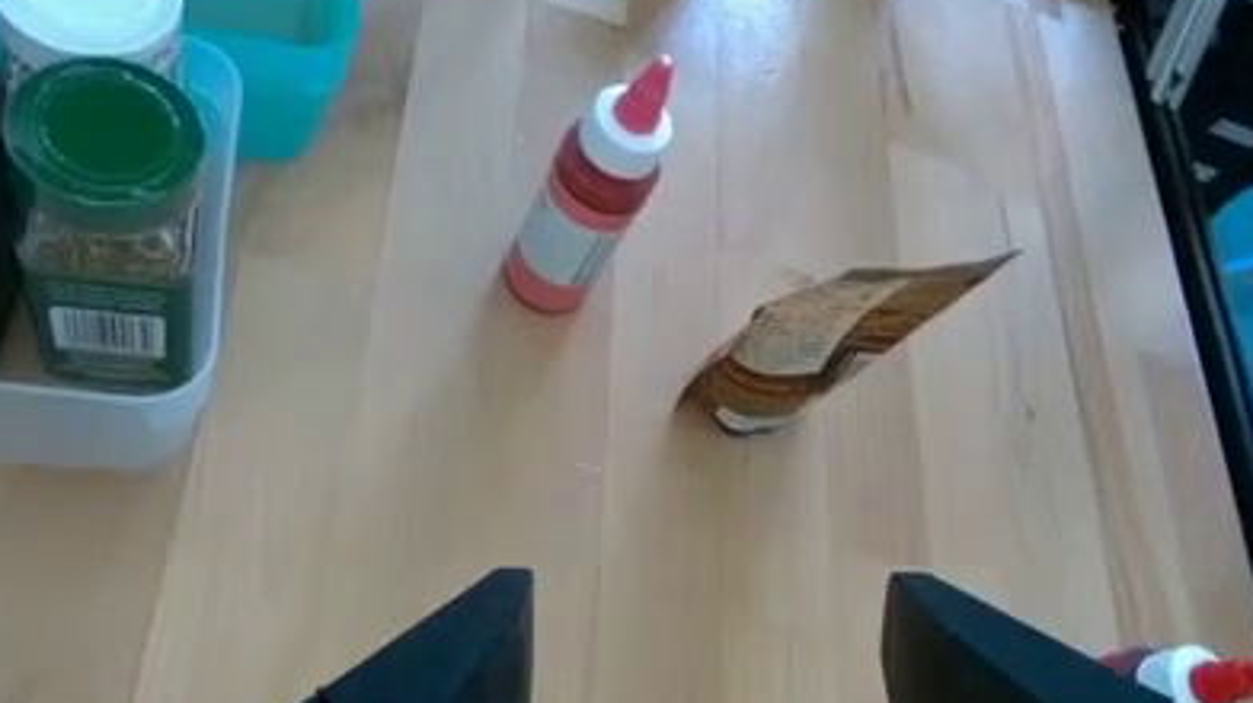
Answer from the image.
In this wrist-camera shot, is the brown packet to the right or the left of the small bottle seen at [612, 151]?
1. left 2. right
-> 2.
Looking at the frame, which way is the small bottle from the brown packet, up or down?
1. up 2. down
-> 1.
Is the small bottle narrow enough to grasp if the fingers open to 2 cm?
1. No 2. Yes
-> 1.
